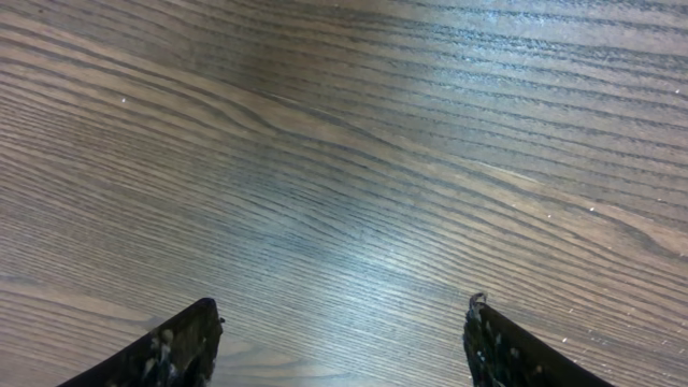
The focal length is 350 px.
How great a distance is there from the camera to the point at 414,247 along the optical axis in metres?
0.187

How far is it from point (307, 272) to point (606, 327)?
6.86 inches

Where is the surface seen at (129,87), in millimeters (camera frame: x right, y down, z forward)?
(-101, -50, 163)

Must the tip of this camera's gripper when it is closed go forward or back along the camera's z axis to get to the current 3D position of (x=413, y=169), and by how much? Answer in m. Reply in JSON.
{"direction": "forward", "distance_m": 0.073}

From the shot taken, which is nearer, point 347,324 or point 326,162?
point 326,162

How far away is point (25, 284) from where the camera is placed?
225mm

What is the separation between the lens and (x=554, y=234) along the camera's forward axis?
176mm

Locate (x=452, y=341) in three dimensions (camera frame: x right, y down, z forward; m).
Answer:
(0.066, 0.090, 0.213)

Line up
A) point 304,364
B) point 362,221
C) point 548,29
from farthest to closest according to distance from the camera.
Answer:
point 304,364, point 362,221, point 548,29

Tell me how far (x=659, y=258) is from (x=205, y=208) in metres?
0.237

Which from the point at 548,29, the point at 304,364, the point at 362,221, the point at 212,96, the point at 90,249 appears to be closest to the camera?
the point at 548,29

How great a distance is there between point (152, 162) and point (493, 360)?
0.175 metres

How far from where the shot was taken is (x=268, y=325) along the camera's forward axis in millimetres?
221

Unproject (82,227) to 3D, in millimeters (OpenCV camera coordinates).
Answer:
(-152, 19, 200)

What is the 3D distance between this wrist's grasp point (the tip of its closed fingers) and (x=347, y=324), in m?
0.128

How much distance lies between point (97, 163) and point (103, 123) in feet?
0.079

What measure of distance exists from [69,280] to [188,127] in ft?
0.463

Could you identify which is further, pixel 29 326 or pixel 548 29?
pixel 29 326

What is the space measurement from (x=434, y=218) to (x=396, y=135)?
4.8 cm

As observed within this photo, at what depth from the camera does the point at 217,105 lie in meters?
0.163

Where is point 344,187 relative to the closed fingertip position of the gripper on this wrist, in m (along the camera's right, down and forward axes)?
(0.001, -0.037, 0.080)

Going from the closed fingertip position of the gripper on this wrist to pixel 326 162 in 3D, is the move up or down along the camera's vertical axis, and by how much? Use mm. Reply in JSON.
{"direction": "up", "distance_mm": 49}

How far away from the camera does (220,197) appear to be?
18.4 centimetres

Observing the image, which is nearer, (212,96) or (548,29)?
(548,29)

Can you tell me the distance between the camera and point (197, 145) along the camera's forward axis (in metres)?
0.173

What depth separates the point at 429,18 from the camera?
140 millimetres

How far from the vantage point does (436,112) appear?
0.156 meters
